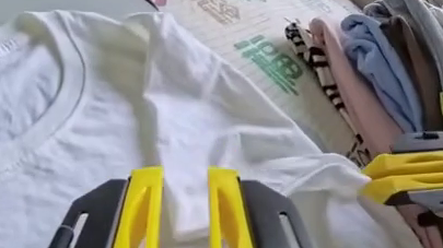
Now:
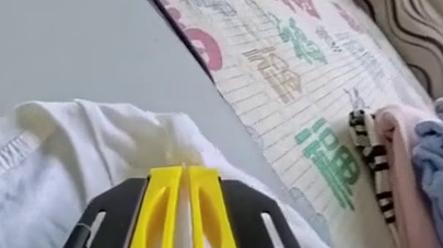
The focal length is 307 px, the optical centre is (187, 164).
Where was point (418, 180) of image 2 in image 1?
[354, 67]
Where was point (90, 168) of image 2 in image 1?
[64, 48]
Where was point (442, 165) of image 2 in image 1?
[370, 46]
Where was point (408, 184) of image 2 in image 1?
[346, 71]
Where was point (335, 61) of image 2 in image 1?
[275, 1]
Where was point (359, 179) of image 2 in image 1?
[302, 76]
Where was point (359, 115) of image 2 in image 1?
[293, 28]
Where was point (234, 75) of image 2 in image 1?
[177, 9]
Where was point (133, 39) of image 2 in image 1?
out of view
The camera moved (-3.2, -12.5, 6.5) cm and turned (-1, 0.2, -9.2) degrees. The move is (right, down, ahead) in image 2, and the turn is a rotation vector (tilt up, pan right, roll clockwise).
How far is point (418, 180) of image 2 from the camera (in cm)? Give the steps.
Same point in image 1: (354, 67)
Lens distortion: too large to triangulate
Estimated depth ≈ 31.5 cm
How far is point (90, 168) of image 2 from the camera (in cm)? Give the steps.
Same point in image 1: (64, 48)
Lens distortion: too large to triangulate
Estimated depth ≈ 17.8 cm
